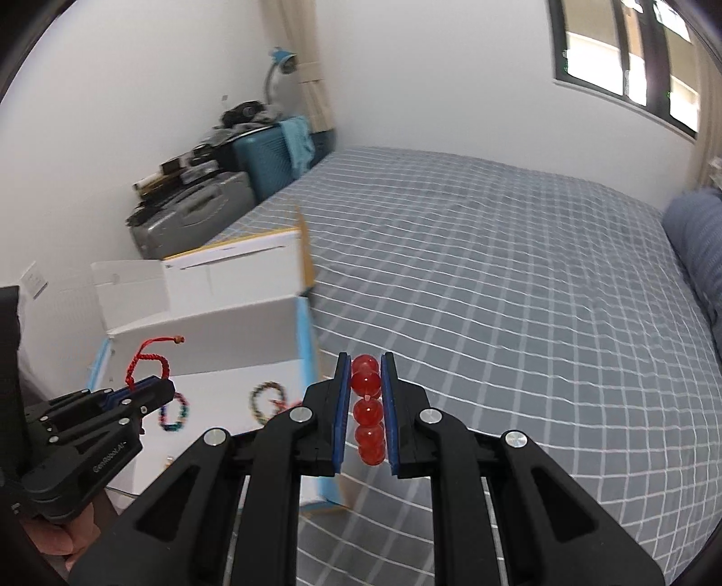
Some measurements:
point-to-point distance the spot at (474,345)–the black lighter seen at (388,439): black lighter not visible
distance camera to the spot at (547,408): 29cm
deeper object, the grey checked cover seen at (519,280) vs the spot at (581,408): the grey checked cover seen at (519,280)
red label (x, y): no red label in this image
